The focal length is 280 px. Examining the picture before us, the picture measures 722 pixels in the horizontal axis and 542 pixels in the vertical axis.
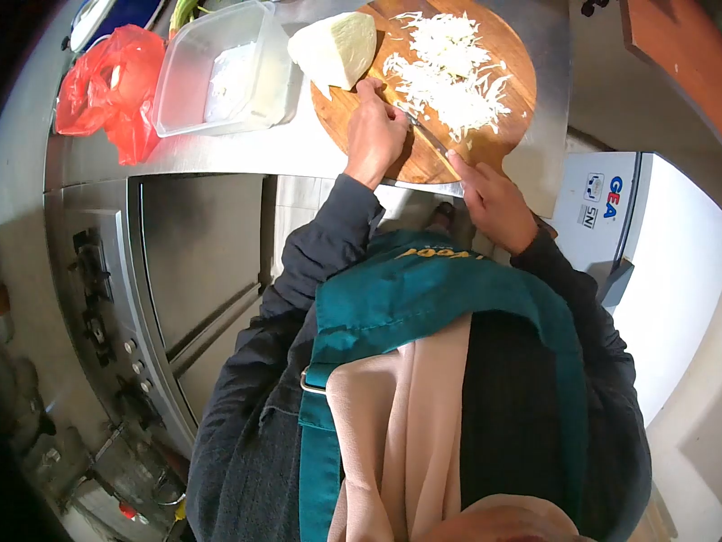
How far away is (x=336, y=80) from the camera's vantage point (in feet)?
1.03

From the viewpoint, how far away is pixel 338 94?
0.33 meters

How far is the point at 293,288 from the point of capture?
0.989ft

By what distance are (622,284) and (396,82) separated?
514 mm

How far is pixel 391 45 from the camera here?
29.2 centimetres

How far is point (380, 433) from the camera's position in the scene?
0.13m

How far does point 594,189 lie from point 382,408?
0.67 m

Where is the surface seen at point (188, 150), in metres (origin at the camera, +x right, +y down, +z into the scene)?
(-0.321, -0.213, 0.400)

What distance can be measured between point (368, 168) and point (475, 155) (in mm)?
158

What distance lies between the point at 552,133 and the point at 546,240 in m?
0.19

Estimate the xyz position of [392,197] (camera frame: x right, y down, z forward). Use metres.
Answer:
(0.136, -0.329, 1.210)

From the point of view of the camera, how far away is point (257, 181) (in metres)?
1.07

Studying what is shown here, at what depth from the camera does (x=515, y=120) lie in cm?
29.4

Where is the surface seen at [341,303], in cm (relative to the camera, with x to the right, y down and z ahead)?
(-1.6, 2.6, 22.2)

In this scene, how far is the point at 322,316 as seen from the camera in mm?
220

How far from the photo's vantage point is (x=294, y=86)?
1.130 ft

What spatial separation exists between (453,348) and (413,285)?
0.08 m

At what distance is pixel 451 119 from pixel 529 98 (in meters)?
0.12
